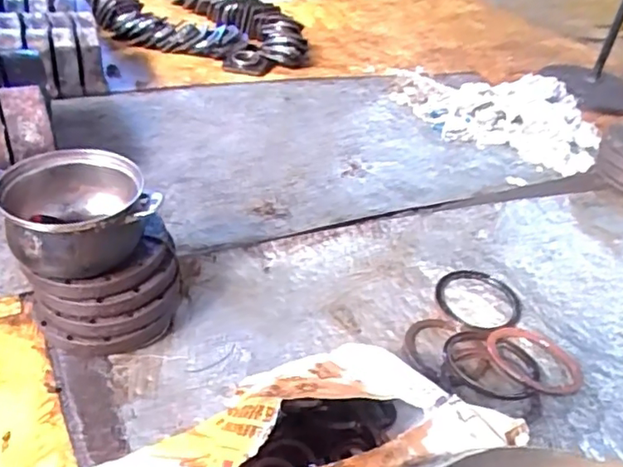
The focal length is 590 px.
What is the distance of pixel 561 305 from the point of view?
121.3 cm

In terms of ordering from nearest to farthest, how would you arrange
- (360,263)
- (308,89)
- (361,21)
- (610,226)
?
(360,263) < (610,226) < (308,89) < (361,21)

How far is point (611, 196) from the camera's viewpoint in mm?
1430

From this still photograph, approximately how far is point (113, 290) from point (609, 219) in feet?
3.665

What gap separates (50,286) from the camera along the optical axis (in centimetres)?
92.8

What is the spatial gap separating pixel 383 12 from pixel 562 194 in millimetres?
1090

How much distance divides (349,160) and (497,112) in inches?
16.52

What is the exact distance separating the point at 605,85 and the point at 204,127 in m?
1.215

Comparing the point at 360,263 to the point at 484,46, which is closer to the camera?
the point at 360,263

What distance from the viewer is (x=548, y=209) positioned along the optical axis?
1.373 metres

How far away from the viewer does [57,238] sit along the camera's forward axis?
86.8 cm

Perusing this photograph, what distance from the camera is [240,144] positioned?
5.472 ft

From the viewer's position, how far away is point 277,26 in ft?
7.567

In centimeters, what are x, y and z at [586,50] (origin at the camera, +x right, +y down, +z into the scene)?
(94.0, -62.7, 203.0)

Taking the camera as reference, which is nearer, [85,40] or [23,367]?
[23,367]

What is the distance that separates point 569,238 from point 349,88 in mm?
860

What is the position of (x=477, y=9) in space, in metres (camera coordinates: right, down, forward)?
(0.561, -0.757, 2.003)

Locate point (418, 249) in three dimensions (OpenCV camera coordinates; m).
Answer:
(0.230, 0.035, 1.264)

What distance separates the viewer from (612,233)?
4.468 feet

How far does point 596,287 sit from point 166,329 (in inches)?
34.88

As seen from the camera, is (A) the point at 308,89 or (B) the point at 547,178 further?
(A) the point at 308,89

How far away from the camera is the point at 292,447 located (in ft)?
2.650

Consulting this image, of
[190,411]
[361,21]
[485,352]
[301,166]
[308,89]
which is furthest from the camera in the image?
[361,21]
